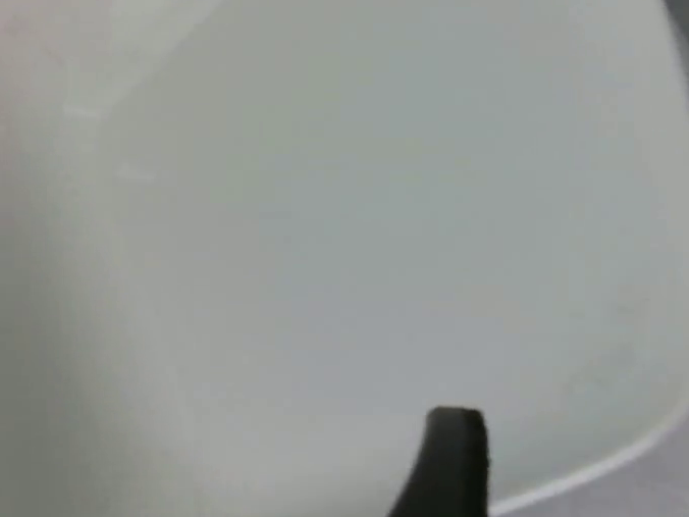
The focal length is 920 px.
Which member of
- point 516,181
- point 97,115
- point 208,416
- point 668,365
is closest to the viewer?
point 668,365

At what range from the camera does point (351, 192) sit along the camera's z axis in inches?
10.90

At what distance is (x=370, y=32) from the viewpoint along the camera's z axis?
27.3 centimetres

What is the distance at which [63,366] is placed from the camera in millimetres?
319

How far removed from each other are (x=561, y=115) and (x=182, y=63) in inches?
5.44

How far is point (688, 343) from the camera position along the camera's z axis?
8.29 inches

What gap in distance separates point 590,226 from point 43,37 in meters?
0.21

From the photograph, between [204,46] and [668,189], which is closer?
[668,189]

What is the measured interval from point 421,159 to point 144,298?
0.371 ft

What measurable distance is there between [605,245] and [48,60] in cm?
21.6

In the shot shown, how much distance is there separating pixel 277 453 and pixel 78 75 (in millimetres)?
156

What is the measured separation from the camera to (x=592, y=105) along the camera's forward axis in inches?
9.15

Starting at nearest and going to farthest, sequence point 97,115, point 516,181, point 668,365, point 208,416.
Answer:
point 668,365 < point 516,181 < point 208,416 < point 97,115

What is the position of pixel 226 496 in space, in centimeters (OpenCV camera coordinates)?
(-3.5, 7.1, 28.0)

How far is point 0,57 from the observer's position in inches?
13.56

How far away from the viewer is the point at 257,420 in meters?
0.28

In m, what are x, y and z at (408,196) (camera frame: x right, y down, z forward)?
(0.018, -0.018, 0.265)

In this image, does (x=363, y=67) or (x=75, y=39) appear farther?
(x=75, y=39)

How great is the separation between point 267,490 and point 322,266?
68 millimetres

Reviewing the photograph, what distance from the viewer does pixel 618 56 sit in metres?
0.23

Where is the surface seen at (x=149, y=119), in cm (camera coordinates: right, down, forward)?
(-6.7, -4.8, 32.3)

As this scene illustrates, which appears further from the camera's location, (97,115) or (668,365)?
(97,115)

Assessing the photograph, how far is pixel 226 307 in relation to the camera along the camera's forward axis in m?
0.30
